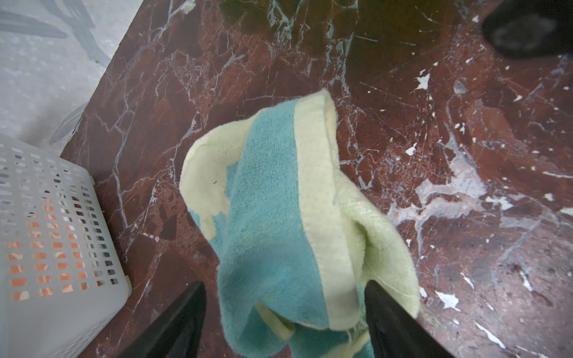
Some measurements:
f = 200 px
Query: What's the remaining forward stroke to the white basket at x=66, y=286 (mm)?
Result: 56 mm
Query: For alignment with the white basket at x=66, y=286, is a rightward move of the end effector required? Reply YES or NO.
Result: NO
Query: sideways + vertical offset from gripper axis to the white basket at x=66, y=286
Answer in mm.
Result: 186 mm to the left and 67 mm down
